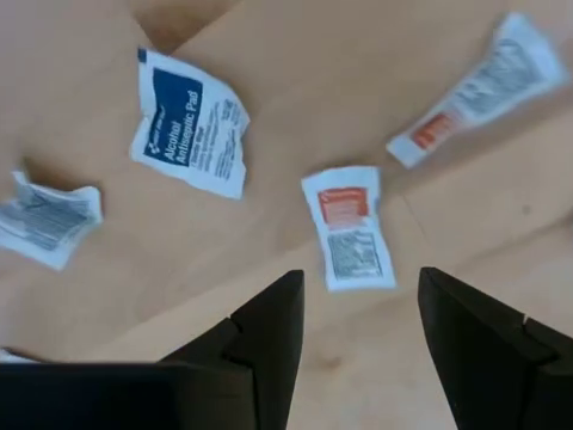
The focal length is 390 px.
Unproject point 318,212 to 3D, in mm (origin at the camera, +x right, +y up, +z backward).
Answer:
(14, 1, -167)

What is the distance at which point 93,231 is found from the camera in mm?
188

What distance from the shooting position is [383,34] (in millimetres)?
131

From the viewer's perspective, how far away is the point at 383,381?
0.691 ft

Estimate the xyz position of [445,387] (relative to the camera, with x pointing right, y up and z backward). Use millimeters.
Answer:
(37, -40, -85)

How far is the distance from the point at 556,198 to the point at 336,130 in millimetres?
95

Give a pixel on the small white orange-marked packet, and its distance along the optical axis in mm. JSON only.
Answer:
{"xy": [350, 227], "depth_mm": 168}

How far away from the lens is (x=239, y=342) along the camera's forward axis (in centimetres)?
6.5

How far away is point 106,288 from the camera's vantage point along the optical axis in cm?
20.4

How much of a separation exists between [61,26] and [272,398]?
15.0 cm

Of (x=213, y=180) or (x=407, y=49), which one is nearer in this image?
(x=407, y=49)

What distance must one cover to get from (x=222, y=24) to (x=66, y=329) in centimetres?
18.2

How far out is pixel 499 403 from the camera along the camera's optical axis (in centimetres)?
6.3

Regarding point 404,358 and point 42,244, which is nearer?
point 42,244

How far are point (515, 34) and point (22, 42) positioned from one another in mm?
177

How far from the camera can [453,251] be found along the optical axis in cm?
16.7

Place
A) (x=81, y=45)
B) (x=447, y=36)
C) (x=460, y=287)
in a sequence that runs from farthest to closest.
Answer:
(x=81, y=45) > (x=447, y=36) > (x=460, y=287)

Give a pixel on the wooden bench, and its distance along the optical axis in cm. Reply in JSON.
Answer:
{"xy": [296, 73], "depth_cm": 14.2}

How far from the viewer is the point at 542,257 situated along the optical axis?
16.1cm
